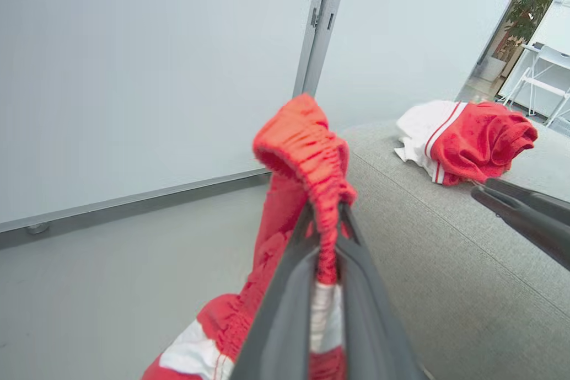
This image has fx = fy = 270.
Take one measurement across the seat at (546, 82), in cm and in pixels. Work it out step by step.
Actual size: about 64.2 cm
Endpoints: (526, 69), (569, 98)
Size in the image = sqrt((569 - 526)^2 + (98 - 69)^2) = 52 px
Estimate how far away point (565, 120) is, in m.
3.15
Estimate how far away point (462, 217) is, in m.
0.39
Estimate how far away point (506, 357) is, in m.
0.33
